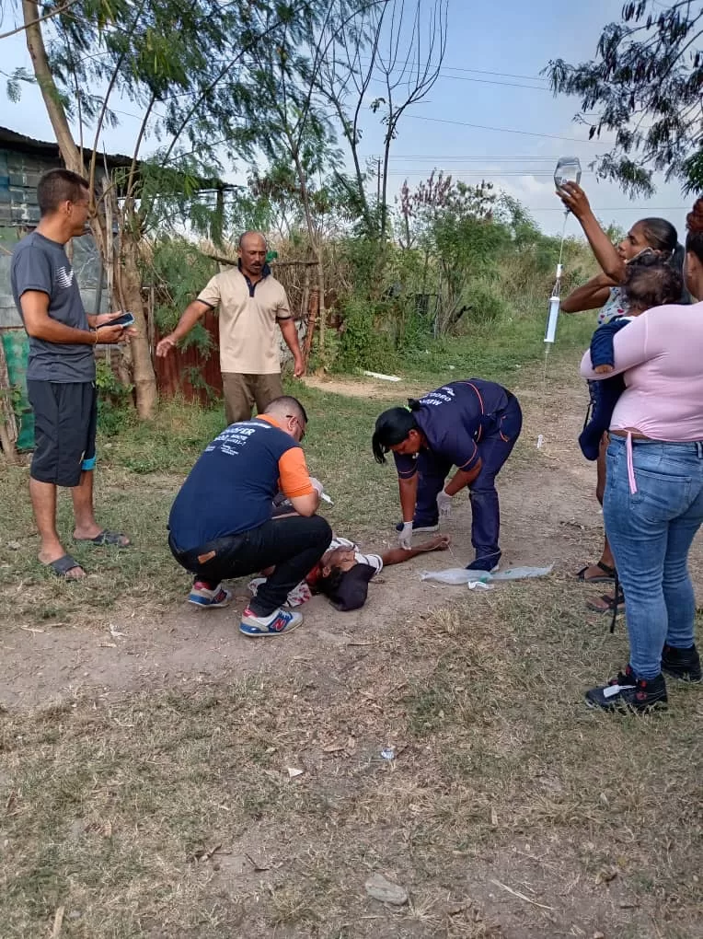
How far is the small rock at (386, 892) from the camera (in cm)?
193.8
